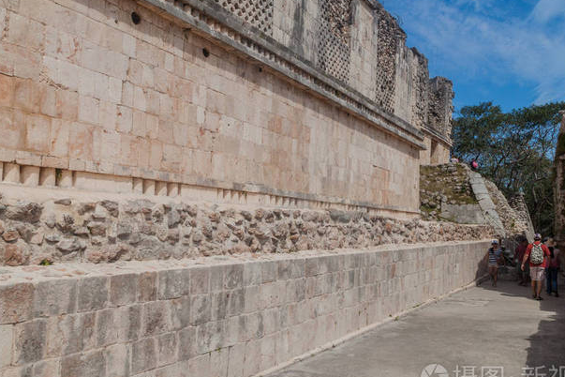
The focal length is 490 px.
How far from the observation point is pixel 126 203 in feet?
15.1

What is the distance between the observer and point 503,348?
6765mm

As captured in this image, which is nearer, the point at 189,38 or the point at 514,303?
the point at 189,38

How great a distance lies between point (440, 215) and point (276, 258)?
16.2 metres

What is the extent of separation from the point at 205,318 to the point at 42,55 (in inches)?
123

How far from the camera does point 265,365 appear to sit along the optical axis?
5517 millimetres

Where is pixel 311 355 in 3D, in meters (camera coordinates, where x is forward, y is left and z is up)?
(6.30, -0.38, -2.18)

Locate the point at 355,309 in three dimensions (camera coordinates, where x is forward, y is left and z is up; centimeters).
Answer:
(770, -117, -192)

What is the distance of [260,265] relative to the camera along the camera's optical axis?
547cm

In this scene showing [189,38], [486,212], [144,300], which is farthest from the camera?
[486,212]

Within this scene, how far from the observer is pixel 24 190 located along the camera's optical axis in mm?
4095

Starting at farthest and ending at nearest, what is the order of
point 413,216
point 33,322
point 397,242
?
point 413,216 → point 397,242 → point 33,322

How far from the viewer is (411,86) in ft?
56.5

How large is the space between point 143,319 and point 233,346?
4.32 feet

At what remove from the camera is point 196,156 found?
6889 mm

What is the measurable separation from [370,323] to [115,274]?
18.0 ft

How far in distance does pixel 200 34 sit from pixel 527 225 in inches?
1033

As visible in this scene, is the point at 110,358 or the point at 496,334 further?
the point at 496,334

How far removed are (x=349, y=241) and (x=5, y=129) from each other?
5399 mm

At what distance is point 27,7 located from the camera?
498 centimetres

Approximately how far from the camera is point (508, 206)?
24908 mm

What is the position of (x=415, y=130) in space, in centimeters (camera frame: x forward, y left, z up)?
(1496, -412, 178)

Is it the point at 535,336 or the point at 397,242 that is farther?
the point at 397,242
